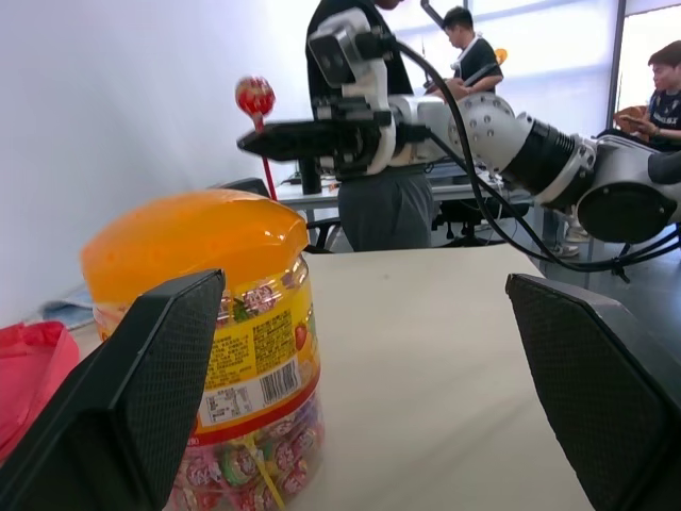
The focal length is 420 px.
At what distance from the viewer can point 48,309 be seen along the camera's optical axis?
0.638m

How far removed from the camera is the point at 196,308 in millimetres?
83

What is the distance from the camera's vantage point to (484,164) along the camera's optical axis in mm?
377

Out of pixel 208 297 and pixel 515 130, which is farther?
pixel 515 130

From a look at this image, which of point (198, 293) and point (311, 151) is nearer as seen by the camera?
point (198, 293)

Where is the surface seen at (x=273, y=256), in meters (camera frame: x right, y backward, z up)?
(-0.037, -0.232, 0.000)

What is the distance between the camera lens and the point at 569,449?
0.076 metres

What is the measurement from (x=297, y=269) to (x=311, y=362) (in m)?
0.062

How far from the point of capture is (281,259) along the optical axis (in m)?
0.236

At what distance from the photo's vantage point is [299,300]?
25.0 cm

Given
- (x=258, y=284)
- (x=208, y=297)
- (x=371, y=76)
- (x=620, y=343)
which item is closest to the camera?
(x=620, y=343)

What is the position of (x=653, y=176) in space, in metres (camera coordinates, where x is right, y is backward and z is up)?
(0.245, -0.324, 0.063)

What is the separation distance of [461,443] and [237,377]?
0.202 meters

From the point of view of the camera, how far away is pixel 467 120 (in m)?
0.354

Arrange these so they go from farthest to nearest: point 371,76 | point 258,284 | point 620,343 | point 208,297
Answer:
point 371,76 → point 258,284 → point 208,297 → point 620,343

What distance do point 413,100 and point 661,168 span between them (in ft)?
0.663

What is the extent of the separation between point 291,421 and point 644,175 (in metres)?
0.325

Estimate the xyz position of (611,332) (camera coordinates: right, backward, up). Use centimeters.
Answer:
(4.3, -6.6, -1.2)

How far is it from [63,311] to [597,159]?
0.749 metres

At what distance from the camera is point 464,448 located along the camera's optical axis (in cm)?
33.1

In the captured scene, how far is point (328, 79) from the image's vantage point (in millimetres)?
333

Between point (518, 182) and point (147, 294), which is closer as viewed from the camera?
point (147, 294)

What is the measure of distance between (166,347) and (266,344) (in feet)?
0.567
